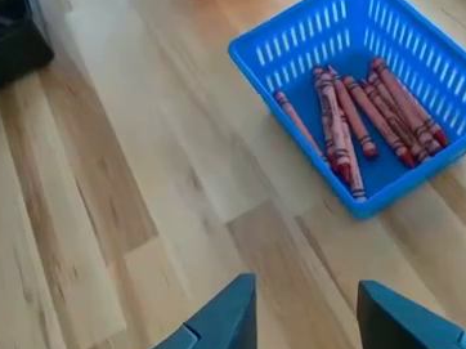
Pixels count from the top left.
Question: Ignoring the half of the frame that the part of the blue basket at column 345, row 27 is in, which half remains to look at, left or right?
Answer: left

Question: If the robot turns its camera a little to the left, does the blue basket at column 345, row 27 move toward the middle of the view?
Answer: no

